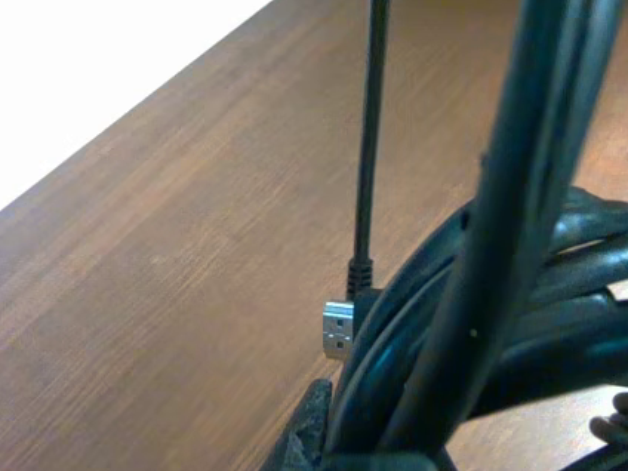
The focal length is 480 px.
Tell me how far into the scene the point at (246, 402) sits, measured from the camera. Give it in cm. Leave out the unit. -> 38.7
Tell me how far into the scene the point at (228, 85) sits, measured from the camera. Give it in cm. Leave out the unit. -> 61.8
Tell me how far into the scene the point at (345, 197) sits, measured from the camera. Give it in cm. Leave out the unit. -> 48.7
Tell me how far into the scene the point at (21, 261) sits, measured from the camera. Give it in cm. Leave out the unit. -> 50.8
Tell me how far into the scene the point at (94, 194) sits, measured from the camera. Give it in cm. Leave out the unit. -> 54.5
